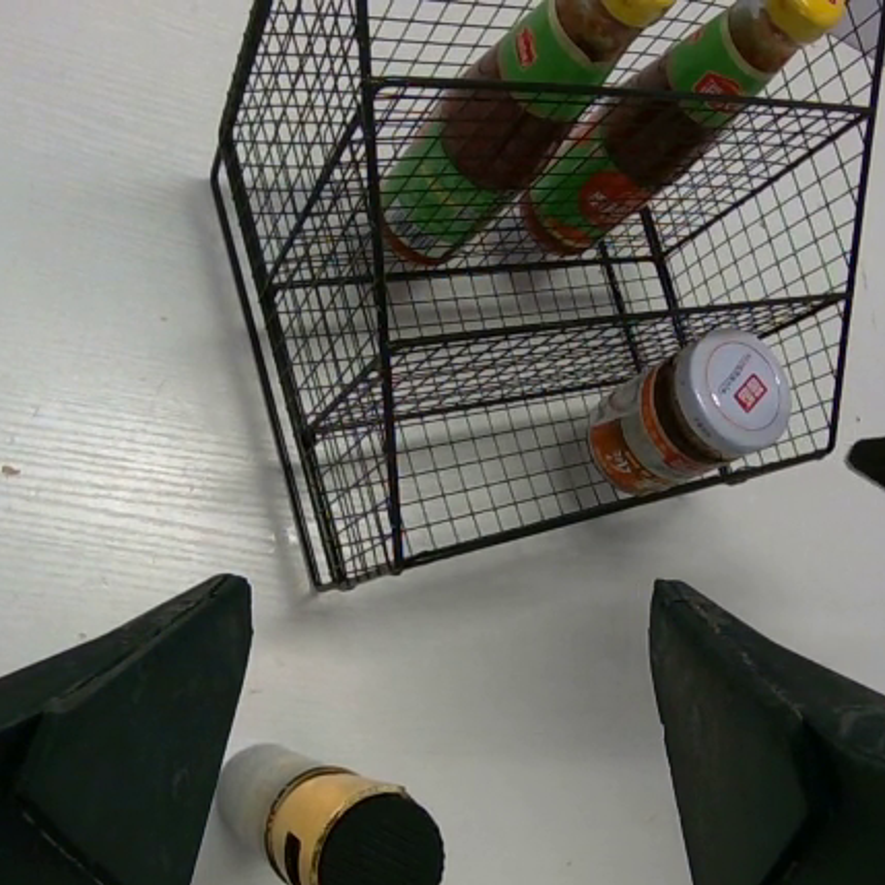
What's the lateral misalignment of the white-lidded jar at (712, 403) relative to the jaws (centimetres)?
right: 11.3

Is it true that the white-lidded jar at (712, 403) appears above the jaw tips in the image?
yes

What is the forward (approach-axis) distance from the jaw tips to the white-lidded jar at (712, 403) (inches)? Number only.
7.4

